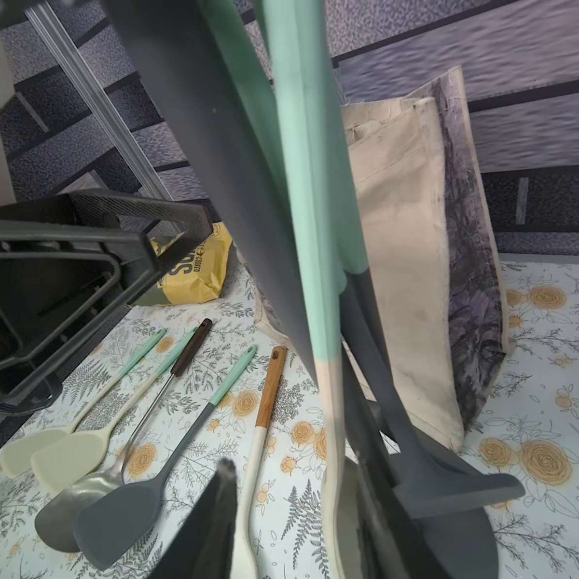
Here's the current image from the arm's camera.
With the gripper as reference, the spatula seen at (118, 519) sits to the left.
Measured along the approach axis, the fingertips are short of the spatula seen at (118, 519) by 18 centimetres.
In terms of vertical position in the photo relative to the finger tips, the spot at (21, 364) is further up.
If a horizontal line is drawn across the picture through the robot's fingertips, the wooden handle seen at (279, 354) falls above it.
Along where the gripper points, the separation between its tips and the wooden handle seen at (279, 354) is 35 centimetres.
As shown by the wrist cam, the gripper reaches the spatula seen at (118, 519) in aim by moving down.
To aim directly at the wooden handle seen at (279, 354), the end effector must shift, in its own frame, down.
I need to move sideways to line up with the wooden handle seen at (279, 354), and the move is 2 centimetres left.
